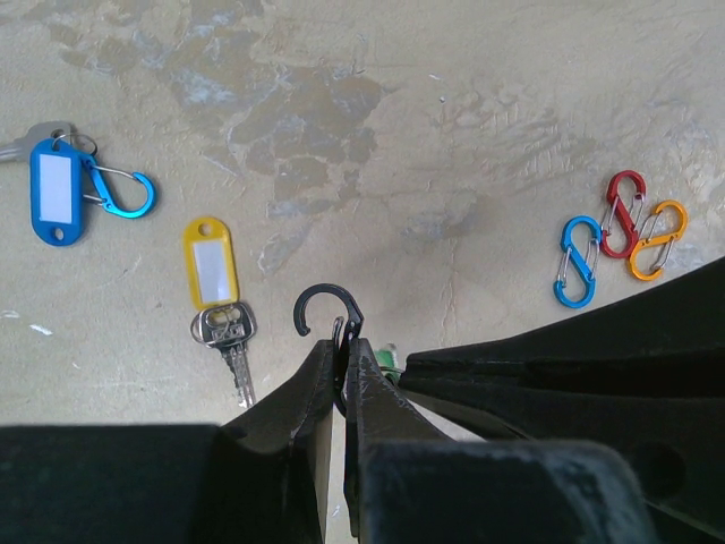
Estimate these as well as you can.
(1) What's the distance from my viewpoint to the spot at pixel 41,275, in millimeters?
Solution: I'd say 205 millimeters.
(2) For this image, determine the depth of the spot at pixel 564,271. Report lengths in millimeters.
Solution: Close to 246 millimeters.
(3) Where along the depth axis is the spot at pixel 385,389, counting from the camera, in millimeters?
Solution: Roughly 97 millimeters.
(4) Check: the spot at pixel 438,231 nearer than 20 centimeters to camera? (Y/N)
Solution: N
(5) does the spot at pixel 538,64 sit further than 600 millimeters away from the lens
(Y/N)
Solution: N
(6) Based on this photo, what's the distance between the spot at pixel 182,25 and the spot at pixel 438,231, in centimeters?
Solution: Straight line: 16.7 centimeters.
